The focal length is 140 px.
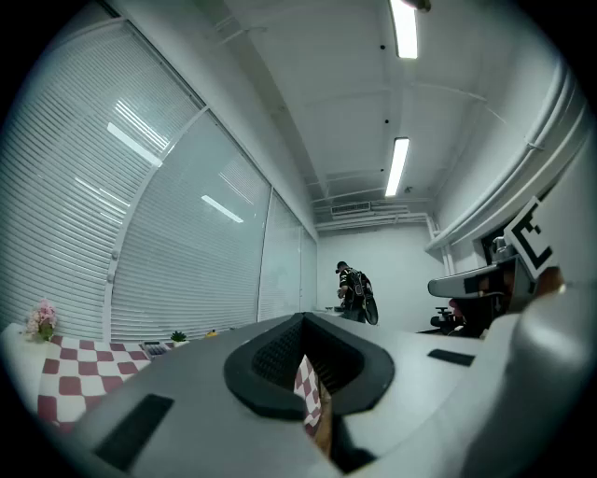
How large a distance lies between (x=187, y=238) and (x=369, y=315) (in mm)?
2197

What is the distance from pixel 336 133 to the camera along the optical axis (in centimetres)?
184.8

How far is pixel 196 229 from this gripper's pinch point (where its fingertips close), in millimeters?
925

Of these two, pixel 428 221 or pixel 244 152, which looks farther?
pixel 428 221

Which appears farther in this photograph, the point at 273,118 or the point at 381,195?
the point at 381,195

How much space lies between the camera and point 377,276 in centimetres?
280.2

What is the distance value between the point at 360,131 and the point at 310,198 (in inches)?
67.78

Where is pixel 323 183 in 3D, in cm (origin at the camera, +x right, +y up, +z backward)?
(49.4, 118.5, -278.8)

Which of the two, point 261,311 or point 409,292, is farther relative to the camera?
point 409,292

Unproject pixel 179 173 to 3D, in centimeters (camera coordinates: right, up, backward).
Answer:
(-71.3, 40.0, -64.1)

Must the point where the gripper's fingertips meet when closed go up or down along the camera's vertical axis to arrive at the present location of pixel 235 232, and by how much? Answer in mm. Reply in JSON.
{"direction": "up", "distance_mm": 113}

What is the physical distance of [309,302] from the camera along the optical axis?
8.010ft

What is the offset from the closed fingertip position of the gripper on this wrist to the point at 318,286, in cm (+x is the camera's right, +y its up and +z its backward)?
(42.4, -98.5, -297.2)

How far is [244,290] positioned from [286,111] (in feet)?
7.794

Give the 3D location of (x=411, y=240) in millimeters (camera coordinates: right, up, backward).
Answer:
(2648, -1, -2807)

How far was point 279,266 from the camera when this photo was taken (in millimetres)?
1628

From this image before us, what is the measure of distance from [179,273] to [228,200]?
64.1cm

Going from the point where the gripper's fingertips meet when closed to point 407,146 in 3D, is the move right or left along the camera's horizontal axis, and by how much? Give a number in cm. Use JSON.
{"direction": "right", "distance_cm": 137.7}

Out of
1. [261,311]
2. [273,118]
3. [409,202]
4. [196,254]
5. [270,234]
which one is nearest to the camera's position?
[196,254]

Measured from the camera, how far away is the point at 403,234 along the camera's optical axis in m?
2.925

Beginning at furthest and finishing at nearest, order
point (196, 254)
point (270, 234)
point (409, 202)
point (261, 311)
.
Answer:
point (409, 202) → point (270, 234) → point (261, 311) → point (196, 254)

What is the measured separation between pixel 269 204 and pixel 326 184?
1721 millimetres

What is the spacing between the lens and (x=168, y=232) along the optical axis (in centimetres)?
58.9

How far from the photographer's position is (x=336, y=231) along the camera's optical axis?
3.528 metres

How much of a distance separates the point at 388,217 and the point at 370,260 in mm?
1040

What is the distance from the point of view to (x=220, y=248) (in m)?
0.924

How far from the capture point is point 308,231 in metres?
2.796
